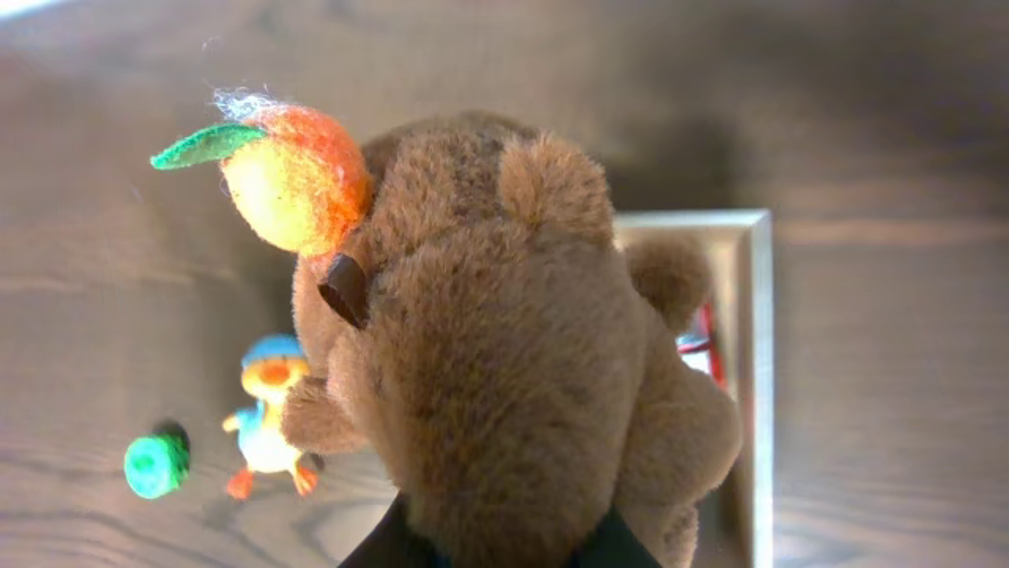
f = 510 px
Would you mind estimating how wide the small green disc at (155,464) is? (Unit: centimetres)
5.5

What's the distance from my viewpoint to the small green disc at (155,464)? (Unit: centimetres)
46.1

